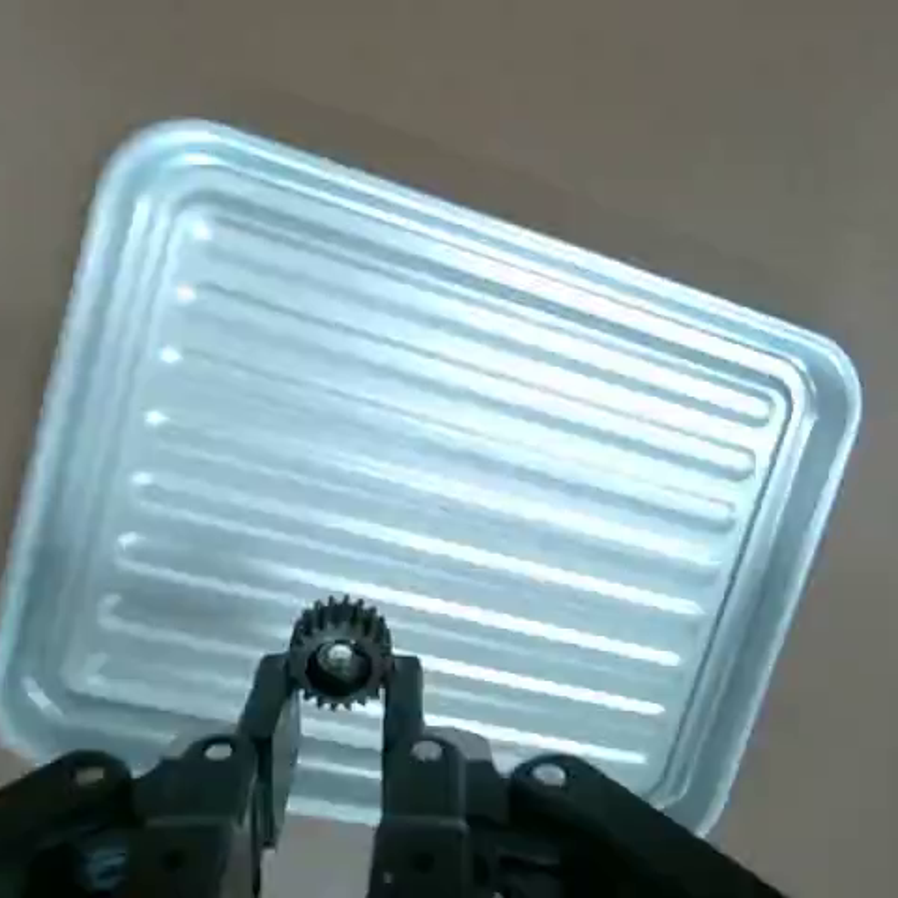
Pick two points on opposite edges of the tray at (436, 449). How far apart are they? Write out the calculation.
Physical span ≈ 25.5 cm
Edge pixels: (39, 421), (794, 609)
Apparent span = √((794 − 39)² + (609 − 421)²) = 778 px
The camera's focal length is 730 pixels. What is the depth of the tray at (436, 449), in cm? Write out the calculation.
Distance from the camera = focal length × physical span ÷ apparent span = 730 × 25.5 ÷ 778 = 23.9 cm
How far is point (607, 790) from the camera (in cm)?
10.0
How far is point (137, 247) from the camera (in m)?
0.205
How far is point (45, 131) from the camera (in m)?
0.205
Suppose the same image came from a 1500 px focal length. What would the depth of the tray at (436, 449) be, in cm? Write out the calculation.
Distance from the camera = focal length × physical span ÷ apparent span = 1500 × 25.5 ÷ 778 = 49.2 cm
